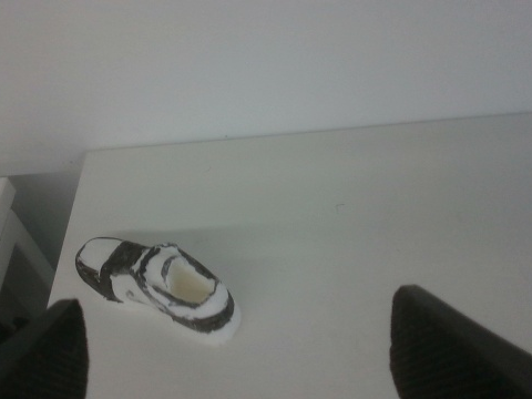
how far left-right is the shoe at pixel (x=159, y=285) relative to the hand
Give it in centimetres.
Left: 5.7cm
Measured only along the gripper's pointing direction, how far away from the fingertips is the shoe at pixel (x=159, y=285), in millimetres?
240mm
